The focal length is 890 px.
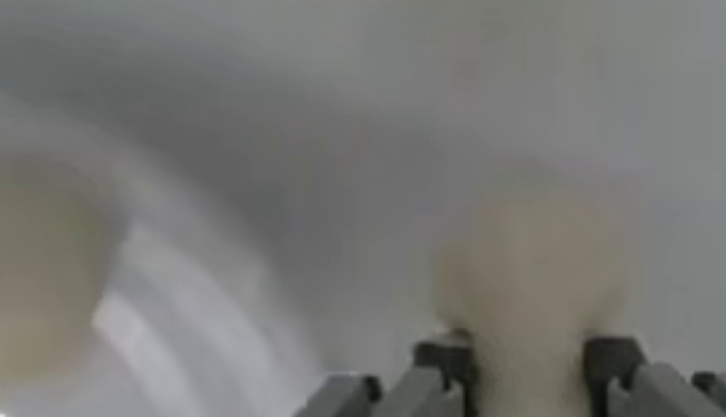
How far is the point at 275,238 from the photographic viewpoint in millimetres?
373

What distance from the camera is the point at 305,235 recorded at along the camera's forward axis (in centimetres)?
37.6

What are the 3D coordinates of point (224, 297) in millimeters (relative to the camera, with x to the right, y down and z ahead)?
(-51, 33, 350)

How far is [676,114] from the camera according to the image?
0.418 meters

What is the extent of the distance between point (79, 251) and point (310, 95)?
0.109 meters

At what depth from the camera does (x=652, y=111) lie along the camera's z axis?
0.415m

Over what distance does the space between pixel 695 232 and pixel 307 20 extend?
0.209 meters

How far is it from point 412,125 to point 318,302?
86 millimetres

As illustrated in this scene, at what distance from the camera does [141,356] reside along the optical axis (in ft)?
1.158

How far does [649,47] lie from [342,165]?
0.164m

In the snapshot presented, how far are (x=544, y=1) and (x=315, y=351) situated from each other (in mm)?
191

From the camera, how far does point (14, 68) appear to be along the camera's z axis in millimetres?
356

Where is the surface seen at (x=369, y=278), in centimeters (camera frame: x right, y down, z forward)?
(0.4, 2.9, 38.0)

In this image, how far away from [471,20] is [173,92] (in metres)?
0.135

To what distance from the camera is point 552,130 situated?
403mm

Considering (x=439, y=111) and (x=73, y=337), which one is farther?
(x=439, y=111)

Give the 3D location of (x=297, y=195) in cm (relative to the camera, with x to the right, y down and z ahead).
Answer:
(-2.6, -0.6, 37.6)

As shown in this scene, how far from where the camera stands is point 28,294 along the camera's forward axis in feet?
1.131

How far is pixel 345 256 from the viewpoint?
37.9 cm
